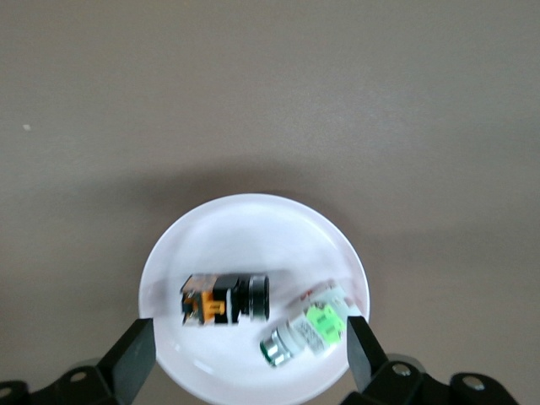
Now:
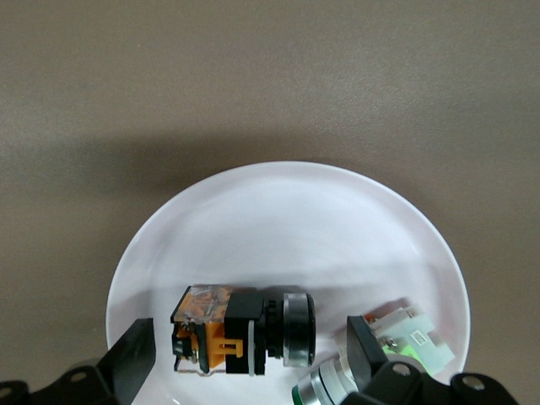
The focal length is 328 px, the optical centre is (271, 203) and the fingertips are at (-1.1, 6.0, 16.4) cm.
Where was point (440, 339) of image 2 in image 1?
[351, 302]
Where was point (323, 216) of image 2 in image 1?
[276, 227]
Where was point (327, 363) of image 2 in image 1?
[282, 324]
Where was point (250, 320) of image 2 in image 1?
[228, 289]
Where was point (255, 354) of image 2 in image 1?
[231, 312]
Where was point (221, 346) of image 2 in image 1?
[211, 307]
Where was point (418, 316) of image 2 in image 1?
[336, 288]
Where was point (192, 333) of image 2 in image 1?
[193, 300]
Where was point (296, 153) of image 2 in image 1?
[260, 186]
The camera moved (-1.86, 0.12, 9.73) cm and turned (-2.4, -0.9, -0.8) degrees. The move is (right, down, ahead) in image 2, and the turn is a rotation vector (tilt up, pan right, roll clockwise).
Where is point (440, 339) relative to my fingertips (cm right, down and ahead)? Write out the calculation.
Same point in image 1: (351, 302)
Lens distortion: small
Corrected for the turn = (351, 302) rotated by (2.4, 0.9, 0.8) degrees = (354, 289)
Parallax in x = 354 - 440 = -86 px
Pixels from centre = 354 - 271 = 83 px
Depth = (focal length × move right - pixels from centre × move ahead) / parallax = (328 × (-1.86) - 83 × 9.73) / (-86) = (-610.08 - 807.59) / (-86) = -1417.67 / (-86) = 16.5 cm
Right of the camera = (x - centre x) × depth / focal length = (440 - 271) × 16.5 / 328 = 8.5 cm
Down from the camera = (y - centre y) × depth / focal length = (339 - 203) × 16.5 / 328 = 6.8 cm
Offset = (right, down, depth) - fingertips = (8.5, 6.8, 16.5) - (-1.1, 6.0, 16.4) = (9.6, 0.8, 0.1) cm
If I closed now, would that point be between the fingertips? no
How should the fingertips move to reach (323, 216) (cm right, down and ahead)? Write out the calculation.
Same point in image 1: (276, 227)
Lens distortion: small
Corrected for the turn = (276, 227) rotated by (2.4, 0.9, 0.8) degrees = (281, 213)
Parallax in x = 281 - 323 = -42 px
Pixels from centre = 281 - 271 = 10 px
Depth = (focal length × move right - pixels from centre × move ahead) / parallax = (328 × (-1.86) - 10 × 9.73) / (-42) = (-610.08 - 97.3) / (-42) = -707.38 / (-42) = 16.8 cm
Right of the camera = (x - centre x) × depth / focal length = (323 - 271) × 16.8 / 328 = 2.7 cm
Down from the camera = (y - centre y) × depth / focal length = (216 - 203) × 16.8 / 328 = 0.7 cm
Offset = (right, down, depth) - fingertips = (2.7, 0.7, 16.8) - (-1.1, 6.0, 16.4) = (3.8, -5.3, 0.4) cm
If I closed now, would that point be between the fingertips? no
